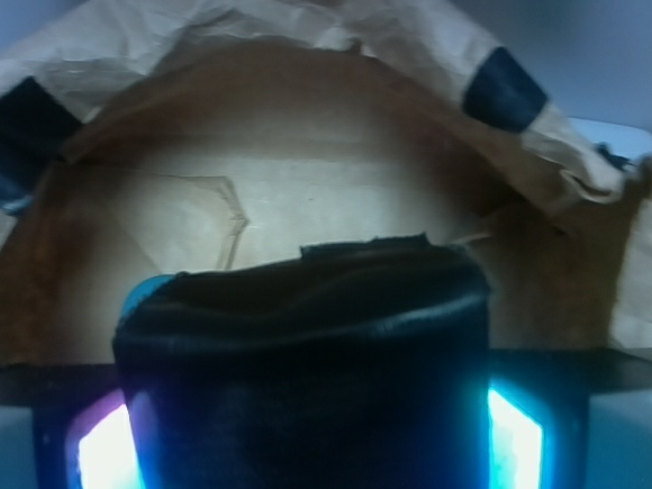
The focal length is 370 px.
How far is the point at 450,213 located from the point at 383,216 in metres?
0.036

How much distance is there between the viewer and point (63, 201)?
18.4cm

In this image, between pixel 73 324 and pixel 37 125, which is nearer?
pixel 37 125

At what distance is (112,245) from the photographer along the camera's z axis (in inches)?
7.41

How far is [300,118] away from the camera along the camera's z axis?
191mm

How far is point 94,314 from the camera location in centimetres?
18.5

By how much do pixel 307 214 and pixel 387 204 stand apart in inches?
1.69

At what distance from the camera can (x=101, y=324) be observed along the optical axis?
0.608 feet

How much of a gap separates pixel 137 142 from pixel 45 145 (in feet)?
0.261

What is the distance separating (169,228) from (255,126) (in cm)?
7.1

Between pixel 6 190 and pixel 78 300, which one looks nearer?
pixel 6 190

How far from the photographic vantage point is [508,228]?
0.637 feet

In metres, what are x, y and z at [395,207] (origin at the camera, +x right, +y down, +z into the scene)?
(0.037, -0.020, 0.202)

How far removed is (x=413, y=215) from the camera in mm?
202

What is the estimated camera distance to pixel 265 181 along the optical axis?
0.646 feet

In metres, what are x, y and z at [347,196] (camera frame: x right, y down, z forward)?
(0.012, -0.026, 0.200)

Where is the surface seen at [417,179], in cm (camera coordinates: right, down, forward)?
(4.9, -3.5, 20.3)

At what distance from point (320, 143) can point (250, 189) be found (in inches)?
1.75

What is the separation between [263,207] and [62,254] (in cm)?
11.2

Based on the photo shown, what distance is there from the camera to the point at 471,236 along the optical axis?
0.196 metres
